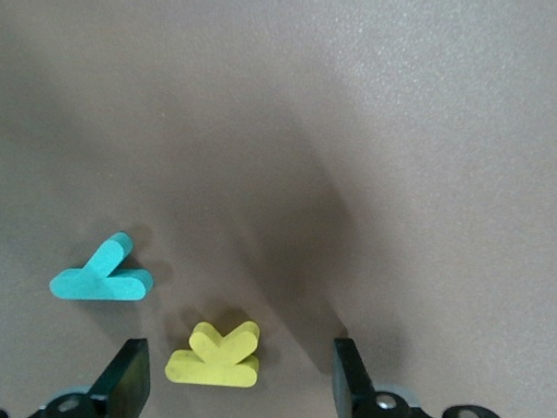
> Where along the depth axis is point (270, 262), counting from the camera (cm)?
I'd estimate 14.8 cm.
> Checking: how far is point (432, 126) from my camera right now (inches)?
Its depth is about 5.3 in.
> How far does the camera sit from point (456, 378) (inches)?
I'd say 6.1 in.
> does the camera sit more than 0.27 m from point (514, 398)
no
